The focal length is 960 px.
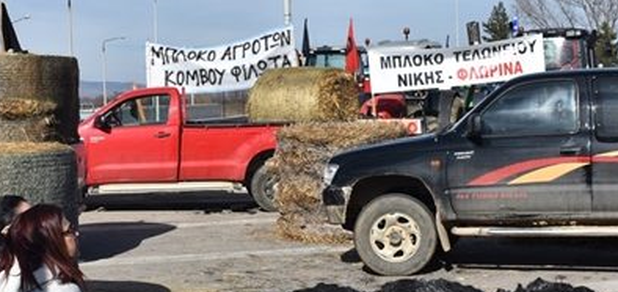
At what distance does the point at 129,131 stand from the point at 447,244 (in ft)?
22.3

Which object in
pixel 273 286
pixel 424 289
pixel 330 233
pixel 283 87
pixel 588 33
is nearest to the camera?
pixel 424 289

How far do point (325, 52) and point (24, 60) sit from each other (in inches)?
592

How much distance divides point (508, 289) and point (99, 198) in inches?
368

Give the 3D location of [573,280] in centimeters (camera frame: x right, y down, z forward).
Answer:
(236, 120, 882)

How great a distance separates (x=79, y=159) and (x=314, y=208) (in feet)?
9.05

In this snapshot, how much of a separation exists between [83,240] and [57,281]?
8247 mm

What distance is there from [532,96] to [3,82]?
16.1 feet

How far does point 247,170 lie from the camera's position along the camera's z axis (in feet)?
46.7

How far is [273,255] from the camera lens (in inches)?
400

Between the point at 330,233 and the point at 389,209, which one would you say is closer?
the point at 389,209

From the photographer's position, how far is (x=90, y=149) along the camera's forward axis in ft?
47.2

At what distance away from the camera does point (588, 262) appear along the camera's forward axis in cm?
968

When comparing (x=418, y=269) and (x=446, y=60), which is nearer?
(x=418, y=269)

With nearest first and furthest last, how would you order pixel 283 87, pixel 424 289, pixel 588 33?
pixel 424 289
pixel 283 87
pixel 588 33

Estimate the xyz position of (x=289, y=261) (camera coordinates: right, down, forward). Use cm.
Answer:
(-20, 117, 980)

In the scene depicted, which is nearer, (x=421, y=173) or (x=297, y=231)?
(x=421, y=173)

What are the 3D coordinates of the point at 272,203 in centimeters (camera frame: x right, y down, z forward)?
(-54, 84, 1416)

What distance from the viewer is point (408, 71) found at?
14759 mm

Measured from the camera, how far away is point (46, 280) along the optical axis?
141 inches

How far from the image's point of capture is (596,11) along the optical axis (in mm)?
55052

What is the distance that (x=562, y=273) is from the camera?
9.15m

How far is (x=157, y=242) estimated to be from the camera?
1137cm
